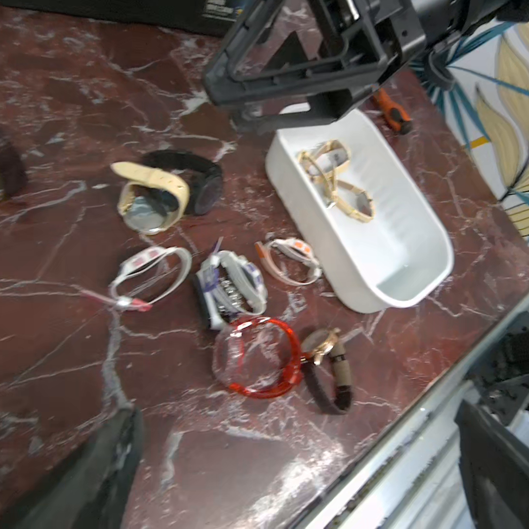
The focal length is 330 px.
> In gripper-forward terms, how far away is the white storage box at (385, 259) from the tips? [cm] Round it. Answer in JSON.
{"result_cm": 31}
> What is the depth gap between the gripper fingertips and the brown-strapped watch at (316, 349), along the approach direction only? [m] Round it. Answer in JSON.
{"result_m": 0.16}
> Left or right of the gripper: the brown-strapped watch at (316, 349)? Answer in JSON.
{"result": "right"}
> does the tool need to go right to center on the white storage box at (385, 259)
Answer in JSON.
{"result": true}
